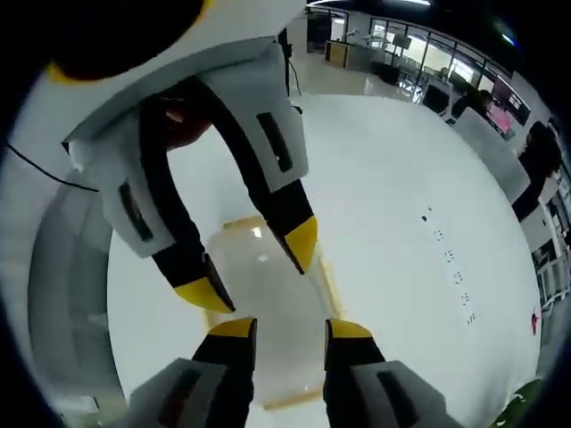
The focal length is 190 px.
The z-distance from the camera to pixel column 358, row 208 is 279 millimetres.
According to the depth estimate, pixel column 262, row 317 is 207 millimetres from the camera.
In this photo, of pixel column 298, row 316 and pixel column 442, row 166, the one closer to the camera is pixel column 298, row 316.
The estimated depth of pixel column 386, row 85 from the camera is 2596 millimetres.
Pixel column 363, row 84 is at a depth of 2446 millimetres.
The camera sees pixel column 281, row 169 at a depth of 79 millimetres.
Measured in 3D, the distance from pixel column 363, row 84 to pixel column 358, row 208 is 3596 millimetres.
